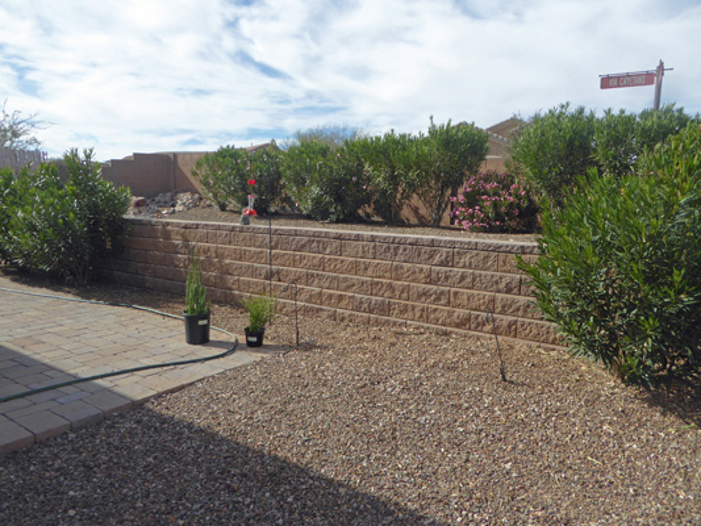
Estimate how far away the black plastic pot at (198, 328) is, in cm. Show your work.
Opposite edges: (197, 313), (197, 344)
True span ≈ 30.2 cm
Span in pixels = 344 - 313 = 31 px
Focal length ≈ 550 px
Depth = focal length × true span / span in pixels = 550 × 30.2 / 31 = 535.8 cm
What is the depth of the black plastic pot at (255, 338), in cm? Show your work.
Opposite edges: (254, 328), (254, 347)
True span ≈ 18.3 cm
Span in pixels = 347 - 328 = 19 px
Depth = focal length × true span / span in pixels = 550 × 18.3 / 19 = 529.7 cm
